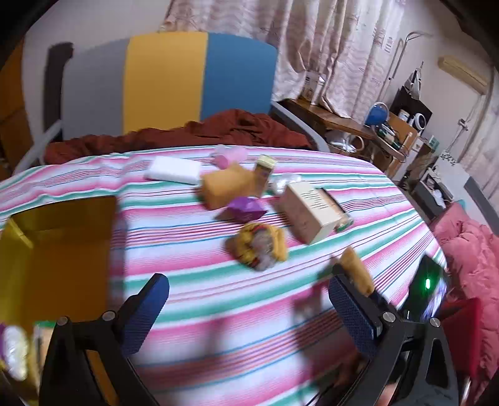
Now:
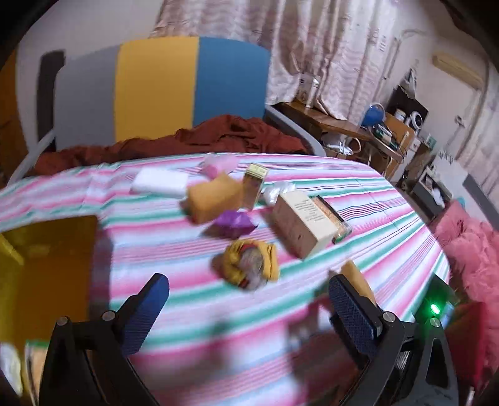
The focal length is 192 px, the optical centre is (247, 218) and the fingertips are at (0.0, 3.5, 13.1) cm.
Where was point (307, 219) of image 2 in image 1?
[312, 206]
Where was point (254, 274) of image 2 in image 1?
[265, 254]
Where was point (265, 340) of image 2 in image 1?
[273, 316]
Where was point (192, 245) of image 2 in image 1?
[206, 227]
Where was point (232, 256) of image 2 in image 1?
[245, 236]
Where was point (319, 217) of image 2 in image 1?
[324, 206]
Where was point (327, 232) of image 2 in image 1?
[330, 220]
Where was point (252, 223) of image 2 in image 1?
[262, 208]
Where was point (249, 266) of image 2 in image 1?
[260, 246]
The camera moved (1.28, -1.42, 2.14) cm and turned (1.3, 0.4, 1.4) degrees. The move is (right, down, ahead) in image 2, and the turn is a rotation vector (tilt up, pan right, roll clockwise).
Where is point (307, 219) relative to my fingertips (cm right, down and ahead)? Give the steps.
In image 1: (312, 206)
Lens distortion: small
Without the rotation = (312, 206) rotated by (-1.3, -0.4, -1.4) degrees = (310, 209)
Parallax in y = 209 − 219 = -10 px
Pixels from centre = 209 − 218 = -9 px
Depth = (focal length × move down − pixels from centre × move ahead) ÷ parallax = (192 × (-1.42) − (-9) × 2.14) ÷ (-10) = (-272.64 − (-19.26)) ÷ (-10) = -253.38 ÷ (-10) = 25.3 cm
Right of the camera ≈ 8.2 cm
Down from the camera ≈ 0.1 cm
Offset = (right, down, depth) − fingertips = (8.2, 0.1, 25.3) − (0.0, 3.5, 13.1) = (8.2, -3.4, 12.2) cm
Would the fingertips close on that exact spot? no
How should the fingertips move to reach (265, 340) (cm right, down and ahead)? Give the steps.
In image 1: (273, 316)
Lens distortion: too large to triangulate
Depth ≈ 18.1 cm
Right of the camera ≈ 1.9 cm
Down from the camera ≈ 13.5 cm
Offset = (right, down, depth) − fingertips = (1.9, 13.5, 18.1) − (0.0, 3.5, 13.1) = (1.9, 10.0, 5.0) cm
Would the fingertips close on that exact spot? no
